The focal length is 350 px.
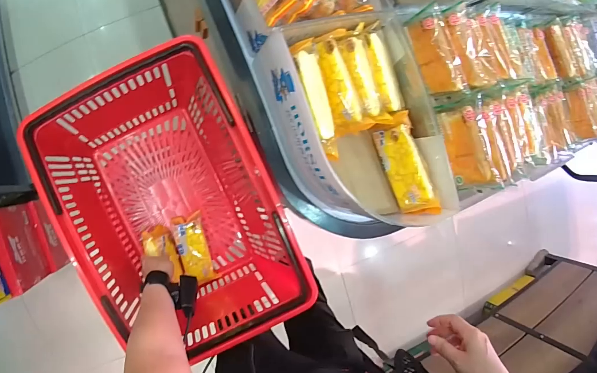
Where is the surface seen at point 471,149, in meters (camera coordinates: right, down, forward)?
(0.248, -0.062, 0.462)

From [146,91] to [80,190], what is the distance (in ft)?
0.696

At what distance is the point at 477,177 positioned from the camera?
47.3cm

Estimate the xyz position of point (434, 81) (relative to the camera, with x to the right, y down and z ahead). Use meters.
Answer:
(0.196, -0.155, 0.466)

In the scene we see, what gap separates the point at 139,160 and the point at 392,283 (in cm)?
123.4

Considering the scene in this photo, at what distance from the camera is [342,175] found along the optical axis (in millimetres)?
545

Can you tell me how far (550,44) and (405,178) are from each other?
480mm

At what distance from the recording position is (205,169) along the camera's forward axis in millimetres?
750

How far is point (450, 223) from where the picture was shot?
163.9 centimetres

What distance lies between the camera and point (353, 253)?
56.24 inches

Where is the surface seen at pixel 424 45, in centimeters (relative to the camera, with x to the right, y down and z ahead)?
(17.9, -20.4, 44.9)

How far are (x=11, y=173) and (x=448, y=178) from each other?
3.989ft

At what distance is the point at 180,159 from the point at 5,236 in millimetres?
515

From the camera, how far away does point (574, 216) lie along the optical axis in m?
2.172

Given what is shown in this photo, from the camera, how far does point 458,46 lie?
43.2cm

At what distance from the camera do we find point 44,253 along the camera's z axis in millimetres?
858

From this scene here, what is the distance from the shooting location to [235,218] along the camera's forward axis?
76.5cm

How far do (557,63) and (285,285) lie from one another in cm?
73.5
